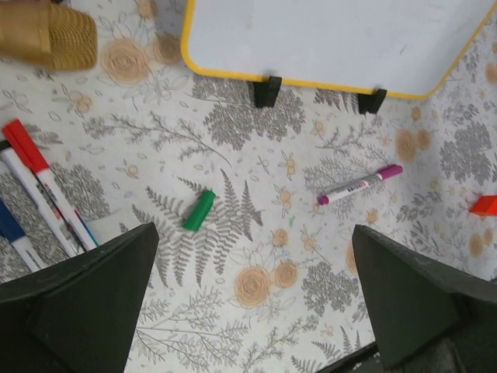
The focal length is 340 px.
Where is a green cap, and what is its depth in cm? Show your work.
Location: (199, 210)
Endpoints: (188, 230), (212, 191)
Size in the image = √((212 − 188)² + (230 − 191)²) = 46 px
True size ≈ 4.1 cm
Distance = focal length × true size ÷ size in the image = 340 × 4.1 ÷ 46 = 30.3 cm
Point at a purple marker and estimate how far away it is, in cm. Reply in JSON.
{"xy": [359, 184], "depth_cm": 40.0}
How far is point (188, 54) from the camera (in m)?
0.279
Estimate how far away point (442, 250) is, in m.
0.487
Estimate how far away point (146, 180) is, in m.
0.288
